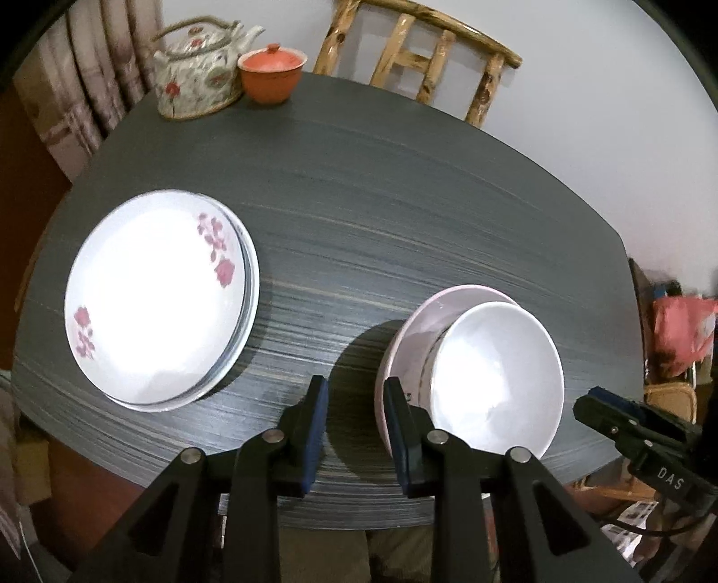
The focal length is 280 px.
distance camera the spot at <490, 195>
0.334m.
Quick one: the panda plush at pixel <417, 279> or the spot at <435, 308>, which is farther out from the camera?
No panda plush in view.
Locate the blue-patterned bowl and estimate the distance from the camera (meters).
Blue-patterned bowl not found.
